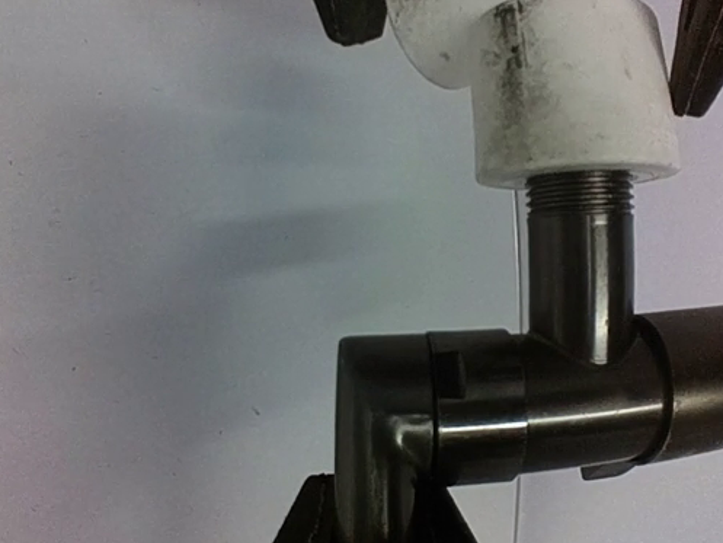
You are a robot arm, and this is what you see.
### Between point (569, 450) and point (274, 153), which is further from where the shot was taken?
point (274, 153)

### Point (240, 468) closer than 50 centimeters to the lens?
Yes.

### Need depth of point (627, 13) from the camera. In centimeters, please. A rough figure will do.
7

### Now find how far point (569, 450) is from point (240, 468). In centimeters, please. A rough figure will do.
21

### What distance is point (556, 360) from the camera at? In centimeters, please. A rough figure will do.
8

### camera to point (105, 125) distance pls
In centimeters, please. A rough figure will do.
19

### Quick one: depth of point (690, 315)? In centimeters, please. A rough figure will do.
8

